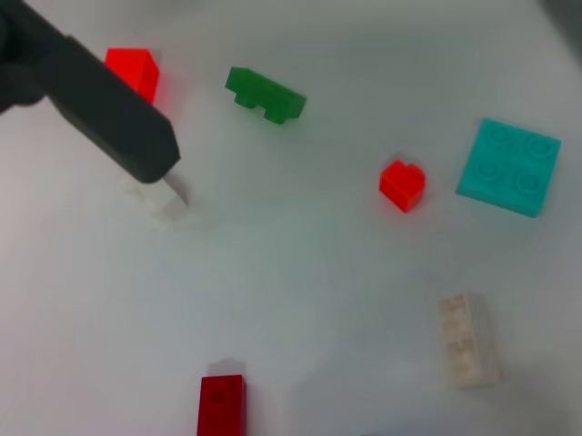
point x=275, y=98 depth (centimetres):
24
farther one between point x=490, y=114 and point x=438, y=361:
point x=490, y=114
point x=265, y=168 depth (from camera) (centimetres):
24
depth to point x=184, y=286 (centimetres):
22
